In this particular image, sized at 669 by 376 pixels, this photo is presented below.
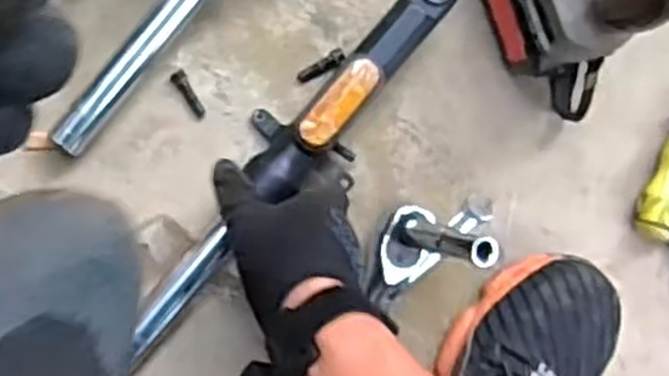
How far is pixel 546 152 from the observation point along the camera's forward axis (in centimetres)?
69.0

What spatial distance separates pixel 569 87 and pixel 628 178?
0.284 ft

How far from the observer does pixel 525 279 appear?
2.146 feet

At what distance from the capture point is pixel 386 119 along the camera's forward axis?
64.8cm

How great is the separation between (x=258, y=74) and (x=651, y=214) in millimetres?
316

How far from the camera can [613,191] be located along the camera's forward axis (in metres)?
0.702

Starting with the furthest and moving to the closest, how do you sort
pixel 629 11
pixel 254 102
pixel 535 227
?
pixel 535 227
pixel 254 102
pixel 629 11

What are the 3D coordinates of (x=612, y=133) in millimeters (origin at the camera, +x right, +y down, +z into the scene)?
(211, -44, 696)

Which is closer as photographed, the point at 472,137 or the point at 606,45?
the point at 606,45

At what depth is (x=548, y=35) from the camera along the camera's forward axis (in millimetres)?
602

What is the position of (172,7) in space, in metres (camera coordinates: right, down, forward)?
(-0.111, -0.124, 0.572)

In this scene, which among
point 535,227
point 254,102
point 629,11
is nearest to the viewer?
point 629,11

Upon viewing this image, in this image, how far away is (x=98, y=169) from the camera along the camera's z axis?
1.938 ft

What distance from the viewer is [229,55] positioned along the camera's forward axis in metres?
0.615

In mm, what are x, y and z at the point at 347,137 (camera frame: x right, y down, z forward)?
(9, -38, 636)

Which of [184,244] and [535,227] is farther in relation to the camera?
[535,227]

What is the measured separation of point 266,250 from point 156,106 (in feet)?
0.552

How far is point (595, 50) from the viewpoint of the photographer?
2.004ft

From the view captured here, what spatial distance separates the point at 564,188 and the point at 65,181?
37.9 cm

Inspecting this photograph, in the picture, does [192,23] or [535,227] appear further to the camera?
[535,227]

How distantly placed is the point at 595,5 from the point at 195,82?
27.4cm

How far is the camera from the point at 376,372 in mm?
406

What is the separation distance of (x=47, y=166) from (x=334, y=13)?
23.9cm
